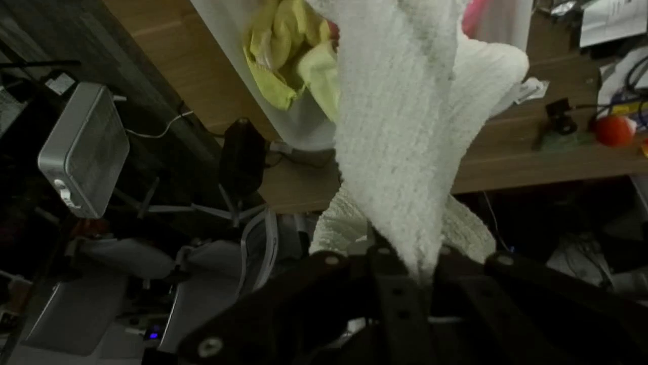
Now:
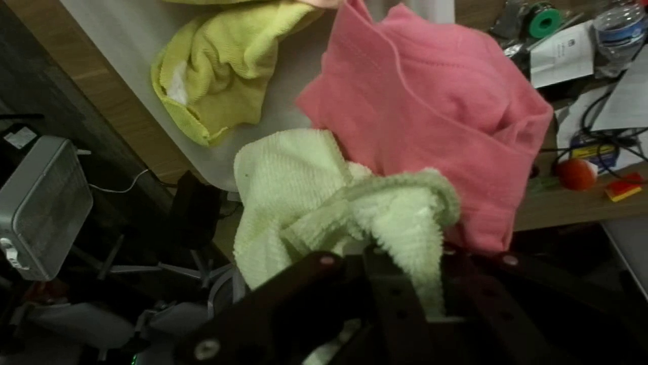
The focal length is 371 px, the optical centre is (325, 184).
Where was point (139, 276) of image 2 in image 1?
[174, 216]
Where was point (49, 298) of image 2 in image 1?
[97, 234]
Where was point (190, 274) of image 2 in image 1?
[221, 214]
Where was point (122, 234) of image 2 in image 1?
[157, 177]
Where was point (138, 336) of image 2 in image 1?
[179, 269]
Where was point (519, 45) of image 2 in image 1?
[573, 2]
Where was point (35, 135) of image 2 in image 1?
[74, 81]
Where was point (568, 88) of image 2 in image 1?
[618, 46]
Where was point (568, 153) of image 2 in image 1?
[608, 109]
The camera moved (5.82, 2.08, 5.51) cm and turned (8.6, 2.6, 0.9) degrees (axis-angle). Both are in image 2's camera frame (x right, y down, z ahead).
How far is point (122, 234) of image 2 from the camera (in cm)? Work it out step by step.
Match in image 1: (157, 177)
Lens distortion: small
Without the rotation = (157, 177) rotated by (-8.6, -2.6, -0.9) degrees = (135, 236)
Disparity in x = 135 - 122 = 13 px
Pixels from centre = 135 - 325 = -190 px
Depth = (focal length * move right - pixels from centre * move ahead) / disparity = (371 * 5.82 - (-190) * 5.51) / 13 = (2159.22 - (-1046.9)) / 13 = 3206.12 / 13 = 246.6 cm
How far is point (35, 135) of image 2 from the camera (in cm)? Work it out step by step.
Match in image 1: (74, 81)
Lens distortion: small
Without the rotation = (74, 81) rotated by (-8.6, -2.6, -0.9) degrees = (55, 141)
Disparity in x = 55 - 35 = 20 px
Pixels from centre = 55 - 325 = -270 px
Depth = (focal length * move right - pixels from centre * move ahead) / disparity = (371 * 5.82 - (-270) * 5.51) / 20 = (2159.22 - (-1487.7)) / 20 = 3646.92 / 20 = 182.3 cm
